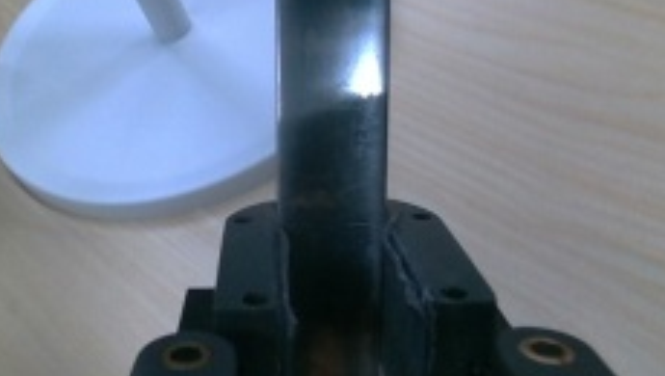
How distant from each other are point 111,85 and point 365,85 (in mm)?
234

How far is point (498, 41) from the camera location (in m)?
0.276

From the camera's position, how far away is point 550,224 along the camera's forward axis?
8.79 inches

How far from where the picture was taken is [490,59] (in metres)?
0.272

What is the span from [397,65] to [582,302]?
127 mm

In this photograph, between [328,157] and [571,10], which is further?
[571,10]

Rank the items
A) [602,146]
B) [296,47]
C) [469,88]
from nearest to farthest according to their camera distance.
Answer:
[296,47], [602,146], [469,88]

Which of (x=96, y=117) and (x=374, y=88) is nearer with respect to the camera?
(x=374, y=88)

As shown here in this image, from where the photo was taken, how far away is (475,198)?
0.234 metres

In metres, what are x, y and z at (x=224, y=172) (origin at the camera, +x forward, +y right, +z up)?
(0.248, -0.043, 0.006)

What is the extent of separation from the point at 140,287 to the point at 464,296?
18.5 centimetres

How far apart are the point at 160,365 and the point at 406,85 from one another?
8.69 inches

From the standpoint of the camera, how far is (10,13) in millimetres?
368

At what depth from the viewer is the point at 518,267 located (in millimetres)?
216

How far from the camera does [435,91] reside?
26.7 cm

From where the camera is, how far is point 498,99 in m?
0.258

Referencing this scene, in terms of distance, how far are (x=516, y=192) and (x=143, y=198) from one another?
14.3 centimetres

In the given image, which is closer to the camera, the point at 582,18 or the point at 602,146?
the point at 602,146

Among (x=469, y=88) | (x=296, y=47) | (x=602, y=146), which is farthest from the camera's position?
(x=469, y=88)

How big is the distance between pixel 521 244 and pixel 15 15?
31.8 cm

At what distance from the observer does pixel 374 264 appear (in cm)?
9.2

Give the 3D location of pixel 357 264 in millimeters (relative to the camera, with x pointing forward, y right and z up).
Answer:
(91, 3, -11)

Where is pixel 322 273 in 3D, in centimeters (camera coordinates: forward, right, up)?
(9.1, -0.2, -1.2)
